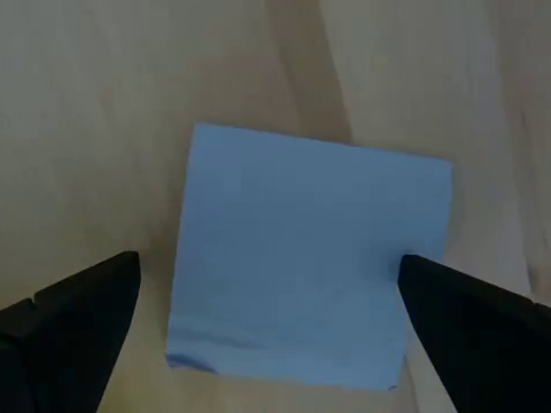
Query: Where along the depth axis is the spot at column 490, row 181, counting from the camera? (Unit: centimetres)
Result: 12.4
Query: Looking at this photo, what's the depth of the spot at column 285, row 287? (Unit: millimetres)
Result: 114
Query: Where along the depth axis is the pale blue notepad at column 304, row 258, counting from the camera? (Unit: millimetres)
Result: 113
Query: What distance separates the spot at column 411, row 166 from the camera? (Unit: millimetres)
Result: 114
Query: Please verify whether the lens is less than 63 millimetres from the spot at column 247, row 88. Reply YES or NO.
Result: NO
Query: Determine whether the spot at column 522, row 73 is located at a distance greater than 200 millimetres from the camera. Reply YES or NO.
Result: NO
